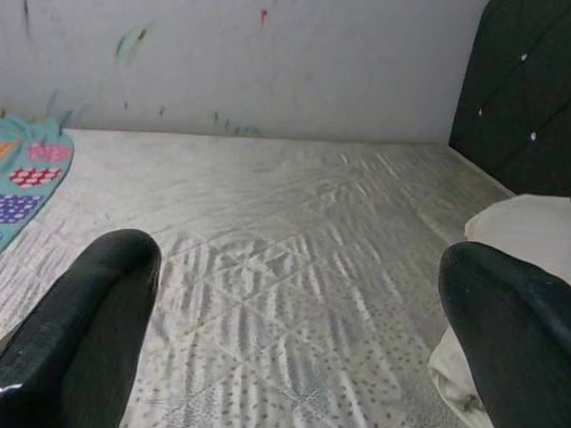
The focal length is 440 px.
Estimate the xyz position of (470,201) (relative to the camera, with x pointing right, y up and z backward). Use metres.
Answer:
(0.478, 0.032, -1.163)

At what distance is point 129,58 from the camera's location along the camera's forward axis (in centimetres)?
137.8

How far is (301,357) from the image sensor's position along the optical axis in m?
0.60

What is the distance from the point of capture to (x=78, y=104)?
4.659 feet

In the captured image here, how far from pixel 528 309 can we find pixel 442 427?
0.53m

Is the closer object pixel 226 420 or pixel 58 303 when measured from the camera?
pixel 58 303

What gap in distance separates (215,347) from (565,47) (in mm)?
1055

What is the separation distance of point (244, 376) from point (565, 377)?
540 millimetres

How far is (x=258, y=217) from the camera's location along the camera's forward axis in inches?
38.12

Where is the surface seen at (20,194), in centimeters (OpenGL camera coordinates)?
(-58.5, 4.2, -96.3)

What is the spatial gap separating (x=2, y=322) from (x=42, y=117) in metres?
1.01

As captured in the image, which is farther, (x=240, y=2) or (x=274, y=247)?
(x=240, y=2)

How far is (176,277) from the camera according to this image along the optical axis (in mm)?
744

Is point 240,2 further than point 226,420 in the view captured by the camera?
Yes

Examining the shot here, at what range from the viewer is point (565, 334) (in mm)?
65

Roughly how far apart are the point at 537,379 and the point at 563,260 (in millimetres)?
652

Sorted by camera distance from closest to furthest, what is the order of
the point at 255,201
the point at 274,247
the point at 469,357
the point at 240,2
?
the point at 469,357, the point at 274,247, the point at 255,201, the point at 240,2

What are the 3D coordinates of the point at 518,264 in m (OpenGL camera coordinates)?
(0.043, -0.009, -0.083)

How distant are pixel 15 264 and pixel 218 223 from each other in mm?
379

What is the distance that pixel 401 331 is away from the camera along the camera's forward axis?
673 mm

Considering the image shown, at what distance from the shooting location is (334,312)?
0.70 metres

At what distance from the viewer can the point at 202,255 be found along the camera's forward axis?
31.92 inches

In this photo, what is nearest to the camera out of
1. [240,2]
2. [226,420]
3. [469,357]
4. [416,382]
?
[469,357]
